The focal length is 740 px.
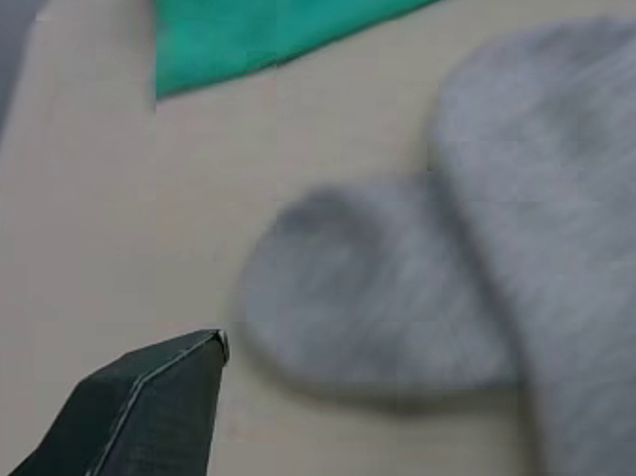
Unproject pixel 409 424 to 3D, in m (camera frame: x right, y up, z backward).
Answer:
(0.019, -0.039, -0.150)

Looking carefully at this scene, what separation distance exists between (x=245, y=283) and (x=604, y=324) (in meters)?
0.10

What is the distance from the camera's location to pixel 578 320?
15.1 cm

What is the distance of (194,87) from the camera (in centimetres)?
29.9

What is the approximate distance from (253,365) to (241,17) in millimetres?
176

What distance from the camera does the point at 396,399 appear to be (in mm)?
156

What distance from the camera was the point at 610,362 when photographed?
14.2 centimetres

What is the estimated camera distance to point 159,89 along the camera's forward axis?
0.30 m

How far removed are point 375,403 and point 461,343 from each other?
2.3 centimetres

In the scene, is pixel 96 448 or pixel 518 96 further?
pixel 518 96

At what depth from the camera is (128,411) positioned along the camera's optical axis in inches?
2.81

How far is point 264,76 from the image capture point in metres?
0.29

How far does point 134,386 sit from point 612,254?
0.403ft

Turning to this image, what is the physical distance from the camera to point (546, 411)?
0.459ft

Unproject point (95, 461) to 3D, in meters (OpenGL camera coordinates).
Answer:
(-0.019, -0.019, -0.065)

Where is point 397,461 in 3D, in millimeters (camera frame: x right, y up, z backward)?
(16, -45, -145)

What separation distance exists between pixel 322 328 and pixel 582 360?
0.06 m

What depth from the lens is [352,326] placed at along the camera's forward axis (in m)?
0.17

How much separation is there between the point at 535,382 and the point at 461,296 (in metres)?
0.03

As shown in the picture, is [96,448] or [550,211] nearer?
[96,448]
